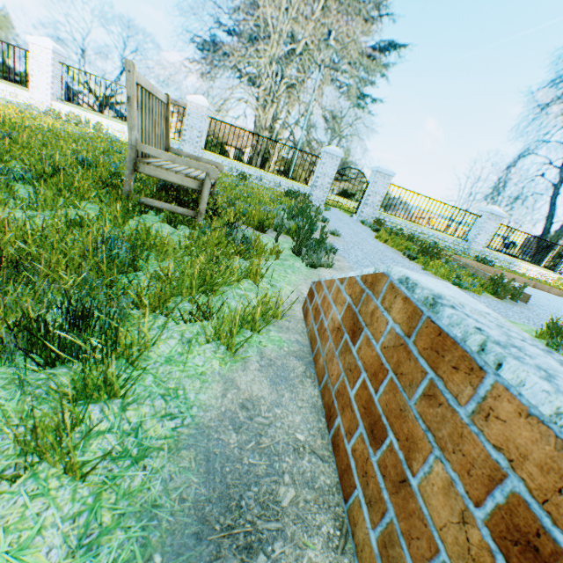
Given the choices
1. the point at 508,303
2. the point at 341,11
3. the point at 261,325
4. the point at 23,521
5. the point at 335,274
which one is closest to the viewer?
the point at 23,521

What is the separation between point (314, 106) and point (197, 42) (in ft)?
79.4

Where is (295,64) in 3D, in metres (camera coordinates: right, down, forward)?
(2.62, -41.72, 54.16)

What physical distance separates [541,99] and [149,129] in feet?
237

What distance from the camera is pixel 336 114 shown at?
59344mm

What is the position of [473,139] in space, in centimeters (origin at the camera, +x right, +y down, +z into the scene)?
(3832, -2833, 5612)

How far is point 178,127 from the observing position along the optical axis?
56062mm

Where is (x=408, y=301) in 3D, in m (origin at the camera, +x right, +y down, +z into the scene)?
(0.41, 0.06, 0.92)

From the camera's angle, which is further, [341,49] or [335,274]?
[341,49]

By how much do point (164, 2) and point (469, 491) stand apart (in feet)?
220

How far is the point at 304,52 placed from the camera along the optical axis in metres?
53.0

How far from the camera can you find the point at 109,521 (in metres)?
0.73

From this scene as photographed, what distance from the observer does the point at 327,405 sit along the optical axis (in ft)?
4.22

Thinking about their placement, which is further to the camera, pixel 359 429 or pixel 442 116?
pixel 442 116

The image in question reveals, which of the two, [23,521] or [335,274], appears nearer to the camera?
[23,521]

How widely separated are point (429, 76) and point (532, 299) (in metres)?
65.1

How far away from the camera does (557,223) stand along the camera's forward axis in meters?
54.0

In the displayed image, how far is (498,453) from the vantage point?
1.71 feet

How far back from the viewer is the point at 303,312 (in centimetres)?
218

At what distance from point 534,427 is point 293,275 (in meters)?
2.54

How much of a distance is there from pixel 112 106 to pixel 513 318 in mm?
65366

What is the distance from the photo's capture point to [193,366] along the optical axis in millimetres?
1328

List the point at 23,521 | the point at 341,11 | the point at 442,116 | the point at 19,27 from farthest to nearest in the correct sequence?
the point at 442,116 → the point at 341,11 → the point at 19,27 → the point at 23,521
